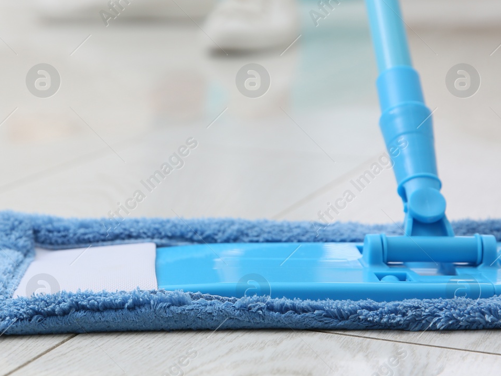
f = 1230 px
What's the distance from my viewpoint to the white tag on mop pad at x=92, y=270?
The camera sees the white tag on mop pad at x=92, y=270 at a depth of 68 centimeters.
